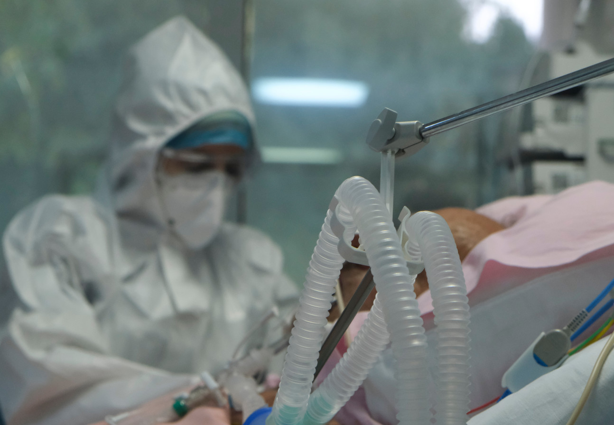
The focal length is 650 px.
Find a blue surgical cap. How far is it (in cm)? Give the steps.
Location: (215, 132)
Edges: (166, 143), (251, 126)
Span in pixels = √((251 − 166)² + (143 − 126)²) = 87 px
Actual span ≈ 17.0 cm
Distance = focal length × actual span / span in pixels = 650 × 17.0 / 87 = 127.0 cm
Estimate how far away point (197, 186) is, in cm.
125.9
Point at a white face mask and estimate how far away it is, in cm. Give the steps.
Location: (195, 204)
Edges: (190, 247), (200, 174)
Span in pixels = √((200 − 190)² + (247 − 174)²) = 74 px
Actual span ≈ 14.5 cm
Distance = focal length × actual span / span in pixels = 650 × 14.5 / 74 = 127.4 cm
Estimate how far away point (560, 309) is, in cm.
64.8
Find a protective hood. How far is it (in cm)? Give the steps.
Location: (163, 110)
Edges: (117, 214), (200, 33)
Span in pixels = √((200 − 117)² + (214 − 33)²) = 199 px
Actual span ≈ 38.6 cm
Distance = focal length × actual span / span in pixels = 650 × 38.6 / 199 = 126.1 cm
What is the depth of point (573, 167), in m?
1.325
